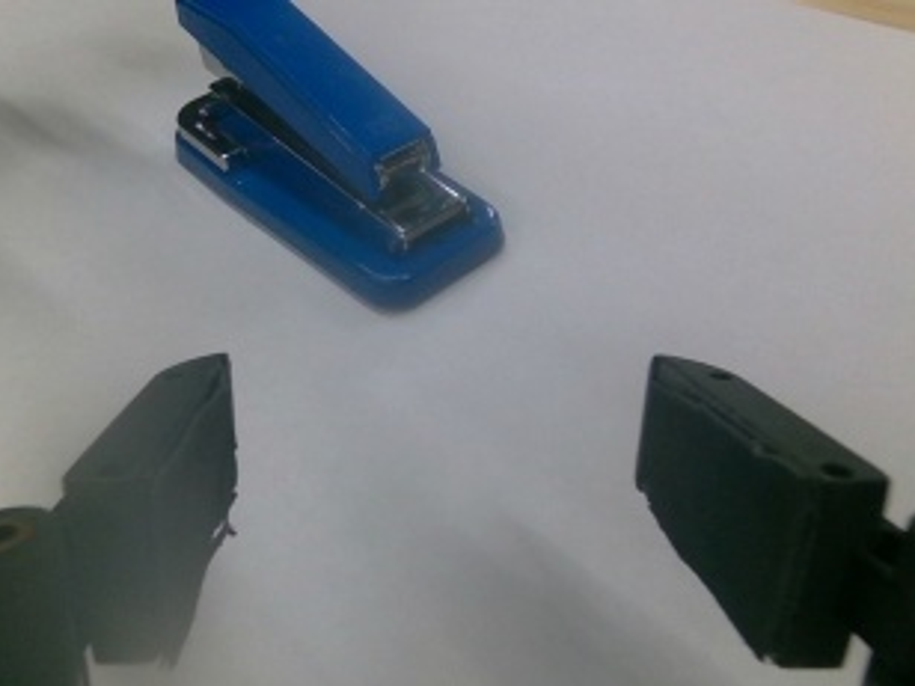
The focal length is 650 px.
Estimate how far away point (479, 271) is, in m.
0.192
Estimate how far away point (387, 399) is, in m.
0.163
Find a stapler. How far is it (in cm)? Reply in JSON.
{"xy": [337, 149], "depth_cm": 18.1}
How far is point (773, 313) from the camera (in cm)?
17.1
